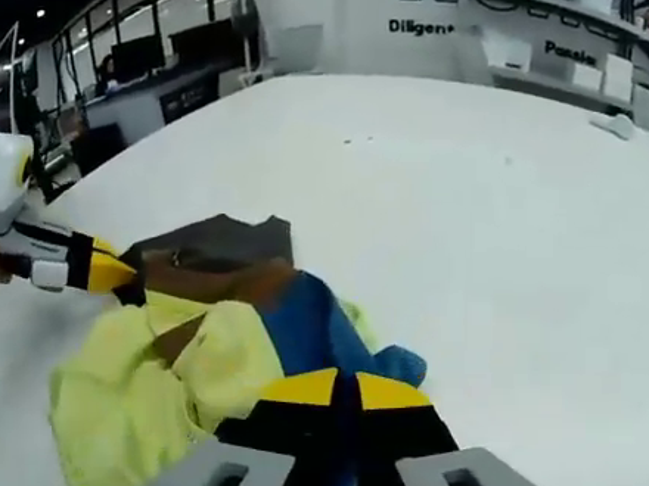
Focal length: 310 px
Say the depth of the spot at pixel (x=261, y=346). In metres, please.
The depth is 0.123 metres.

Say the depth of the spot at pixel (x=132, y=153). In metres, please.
About 0.520 metres from the camera.

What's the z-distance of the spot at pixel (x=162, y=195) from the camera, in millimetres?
Maybe 359 millimetres.

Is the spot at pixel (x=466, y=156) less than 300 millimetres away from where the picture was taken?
No.

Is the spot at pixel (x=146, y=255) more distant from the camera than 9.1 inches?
No.

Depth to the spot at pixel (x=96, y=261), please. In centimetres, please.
About 19.8 centimetres from the camera.

